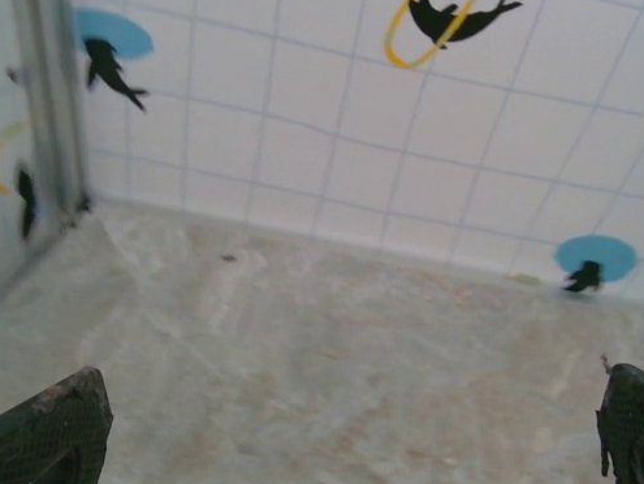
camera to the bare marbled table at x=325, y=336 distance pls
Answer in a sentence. Its depth is about 0.431 meters.
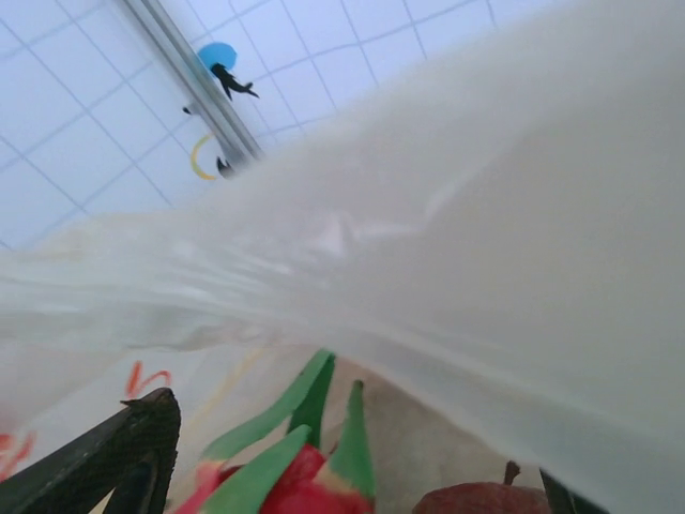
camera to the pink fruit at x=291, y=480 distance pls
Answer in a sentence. Its depth is about 0.156 meters.
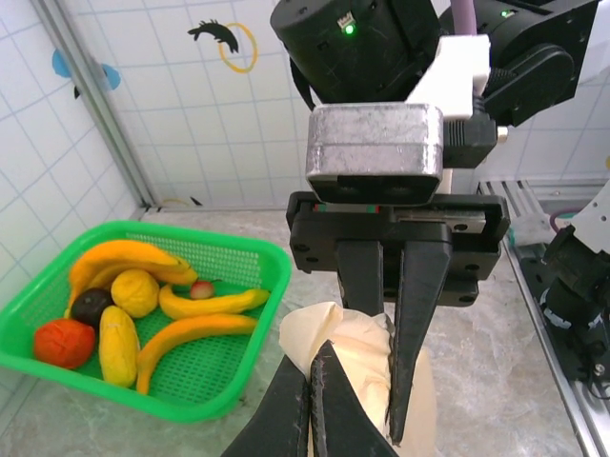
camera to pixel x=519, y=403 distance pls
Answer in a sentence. Its depth is about 0.443 meters.
